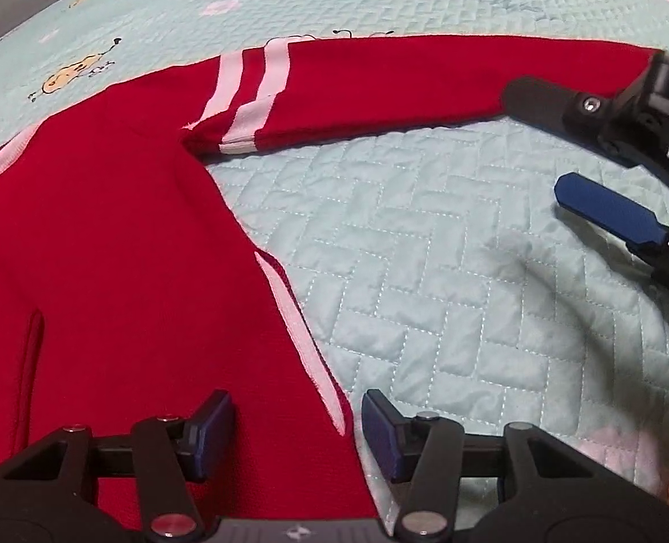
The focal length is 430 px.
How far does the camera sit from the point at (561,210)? 18.5 cm
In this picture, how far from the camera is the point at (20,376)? 16.1 cm
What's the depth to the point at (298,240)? 19.4 cm
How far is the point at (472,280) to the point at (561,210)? 6.5 cm
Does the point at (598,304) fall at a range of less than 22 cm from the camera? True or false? true
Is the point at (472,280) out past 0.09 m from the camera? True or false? true
